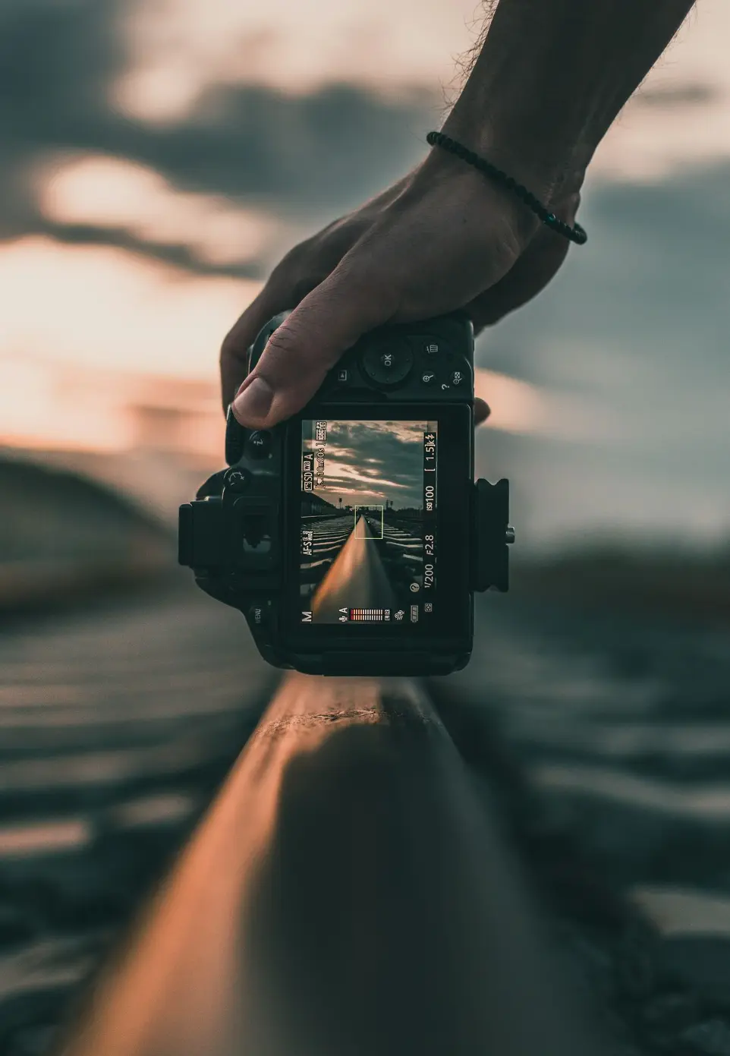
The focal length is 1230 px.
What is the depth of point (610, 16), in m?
0.401
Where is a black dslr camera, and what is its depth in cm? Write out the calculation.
Location: (360, 515)
Endpoints: (294, 666), (448, 315)
Span in the image = sqrt((448 - 294)**2 + (666 - 315)**2) = 383 px
Physical span ~ 12.7 cm
Distance = focal length * physical span / span in the image = 1230 * 12.7 / 383 = 40.8 cm
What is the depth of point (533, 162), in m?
0.415
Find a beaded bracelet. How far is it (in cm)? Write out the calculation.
Location: (511, 185)
Endpoints: (430, 132), (586, 240)
Span in the image = sqrt((586 - 430)**2 + (240 - 132)**2) = 190 px
Physical span ~ 6.4 cm
Distance = focal length * physical span / span in the image = 1230 * 6.4 / 190 = 41.4 cm
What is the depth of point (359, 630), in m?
0.406
